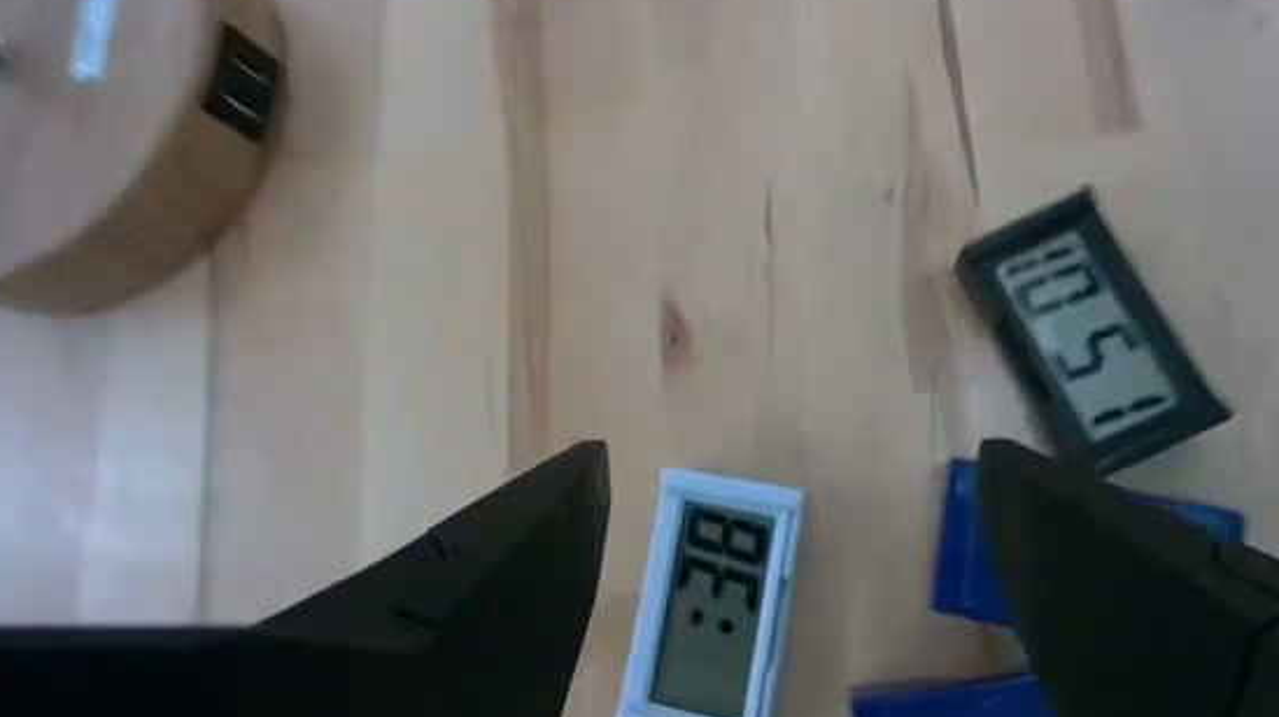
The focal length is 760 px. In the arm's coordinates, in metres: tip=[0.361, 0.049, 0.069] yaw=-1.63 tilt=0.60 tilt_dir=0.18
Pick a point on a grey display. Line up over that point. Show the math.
Grey display: at (1051, 278)
Going straight down, the gripper lands at: (825, 486)
Error right in the picture: about 0.054 m
Error up in the picture: about 0.046 m
Picture right, in the arm's axes = (cos(yaw), sin(yaw)) = (cos(-1.63), sin(-1.63)) = (-0.059, -0.998)
Picture up, in the arm's axes = (-sin(yaw), cos(yaw)) = (0.998, -0.059)
Move = error right * picture right + error up * picture up = 0.054 * (-0.059, -0.998) + 0.046 * (0.998, -0.059) = (0.043, -0.057) m
New position = tip + move = (0.361, 0.049) + (0.043, -0.057) = (0.404, -0.008) m
Length of the move = sqrt(0.043^2 + (-0.057)^2) = 0.071 m
Lined up to begin with (within 0.02 m)? 0.071 >= 0.02, so no
